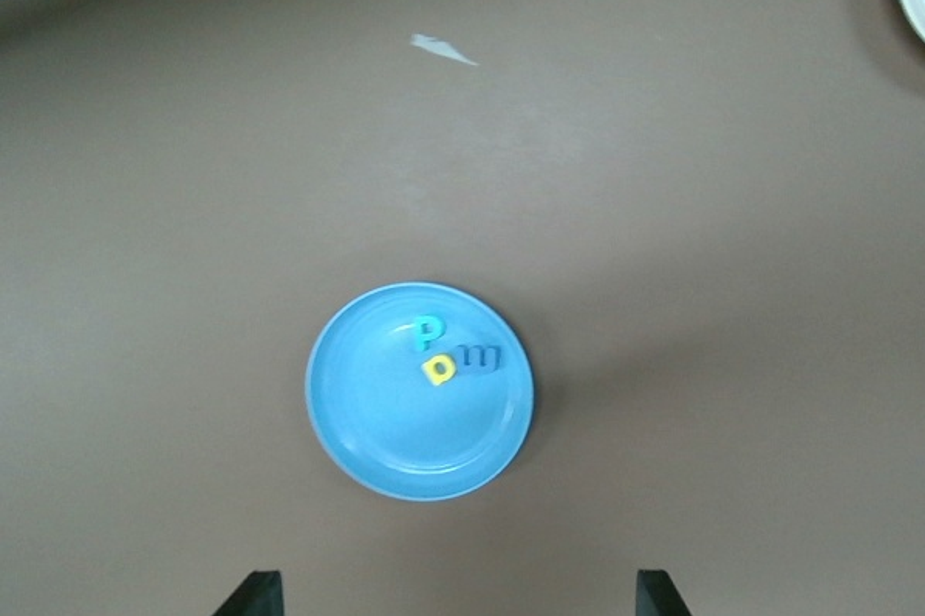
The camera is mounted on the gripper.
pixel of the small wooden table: not in frame
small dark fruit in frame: no
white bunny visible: no
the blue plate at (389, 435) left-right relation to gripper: left
